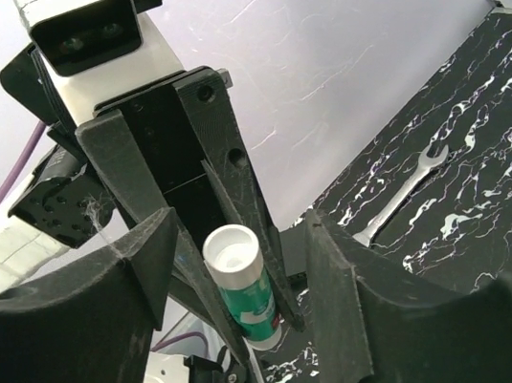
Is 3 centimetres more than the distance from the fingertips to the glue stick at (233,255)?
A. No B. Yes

B

